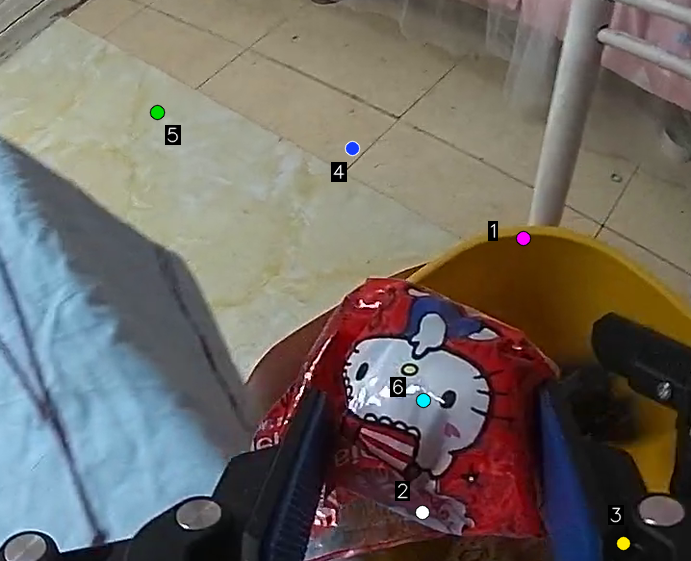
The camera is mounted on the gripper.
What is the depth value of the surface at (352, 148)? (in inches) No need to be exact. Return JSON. {"result_in": 48}
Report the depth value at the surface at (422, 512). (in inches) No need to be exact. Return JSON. {"result_in": 4}
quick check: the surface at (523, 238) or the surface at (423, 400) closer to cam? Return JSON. {"result": "surface at (423, 400)"}
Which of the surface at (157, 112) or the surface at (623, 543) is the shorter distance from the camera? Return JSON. {"result": "surface at (623, 543)"}
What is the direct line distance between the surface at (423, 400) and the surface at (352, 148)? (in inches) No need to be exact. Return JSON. {"result_in": 46}
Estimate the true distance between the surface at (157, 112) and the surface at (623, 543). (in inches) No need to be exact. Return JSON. {"result_in": 58}
